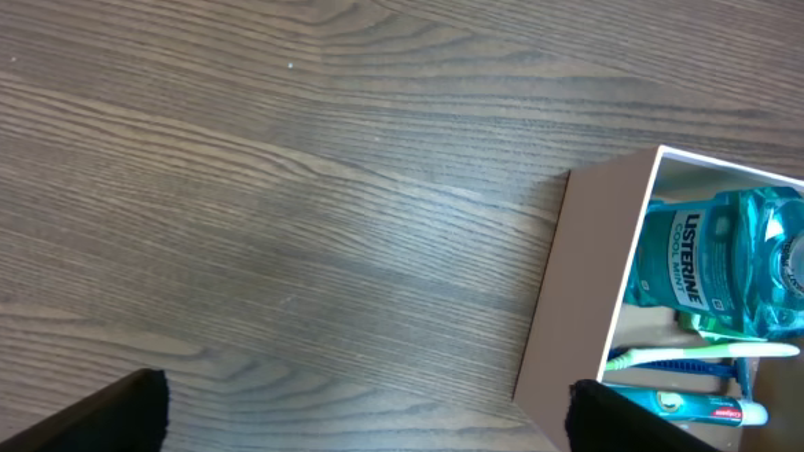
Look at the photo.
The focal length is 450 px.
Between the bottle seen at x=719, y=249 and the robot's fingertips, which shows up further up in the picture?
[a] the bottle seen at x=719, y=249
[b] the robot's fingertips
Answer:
[a]
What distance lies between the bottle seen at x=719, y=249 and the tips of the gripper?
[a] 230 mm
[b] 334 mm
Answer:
[a]
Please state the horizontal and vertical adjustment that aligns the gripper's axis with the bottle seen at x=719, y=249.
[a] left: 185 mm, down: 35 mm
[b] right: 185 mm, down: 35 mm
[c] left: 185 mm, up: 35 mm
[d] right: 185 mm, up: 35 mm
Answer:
[b]
